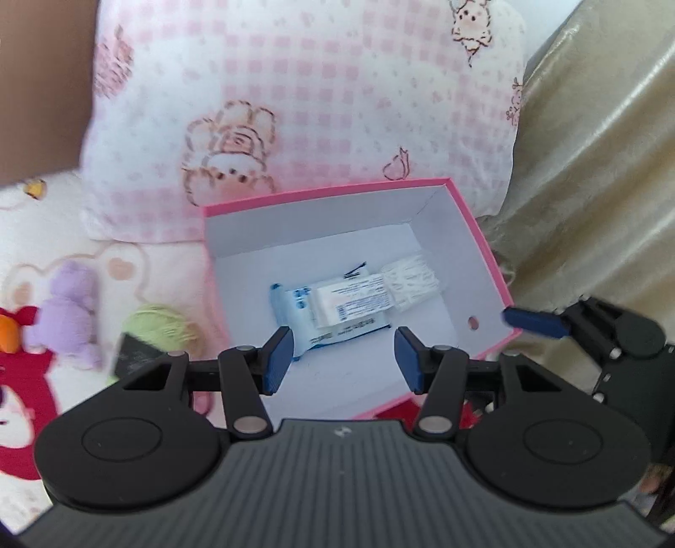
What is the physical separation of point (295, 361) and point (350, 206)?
0.17 m

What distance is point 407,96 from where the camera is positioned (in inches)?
13.00

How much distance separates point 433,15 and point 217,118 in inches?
10.73

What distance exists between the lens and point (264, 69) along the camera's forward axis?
26.6 cm

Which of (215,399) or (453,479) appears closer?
(453,479)

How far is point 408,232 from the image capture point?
1.419 ft

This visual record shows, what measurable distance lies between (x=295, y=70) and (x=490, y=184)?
336 millimetres

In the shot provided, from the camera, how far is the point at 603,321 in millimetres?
148

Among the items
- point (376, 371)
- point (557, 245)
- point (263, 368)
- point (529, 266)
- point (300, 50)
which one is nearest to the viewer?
point (263, 368)

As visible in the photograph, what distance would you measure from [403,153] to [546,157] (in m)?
0.40

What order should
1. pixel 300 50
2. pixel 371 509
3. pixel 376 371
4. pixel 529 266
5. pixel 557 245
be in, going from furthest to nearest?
1. pixel 529 266
2. pixel 557 245
3. pixel 376 371
4. pixel 300 50
5. pixel 371 509

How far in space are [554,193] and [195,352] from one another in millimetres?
708

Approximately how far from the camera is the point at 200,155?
0.28 meters

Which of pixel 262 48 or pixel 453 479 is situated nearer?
pixel 453 479

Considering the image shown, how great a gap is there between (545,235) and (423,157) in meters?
0.43

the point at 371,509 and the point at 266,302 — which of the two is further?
the point at 266,302

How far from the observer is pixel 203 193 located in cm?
30.1

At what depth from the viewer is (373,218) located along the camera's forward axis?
38.7cm

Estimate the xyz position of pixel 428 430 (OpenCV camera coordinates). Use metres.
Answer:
(0.018, 0.036, 0.058)

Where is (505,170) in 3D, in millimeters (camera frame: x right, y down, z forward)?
(270, -150, 457)

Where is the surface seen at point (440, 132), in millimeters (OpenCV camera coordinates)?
(127, -166, 371)

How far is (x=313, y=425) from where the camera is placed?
6.1 cm

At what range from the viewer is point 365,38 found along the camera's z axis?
0.28 metres
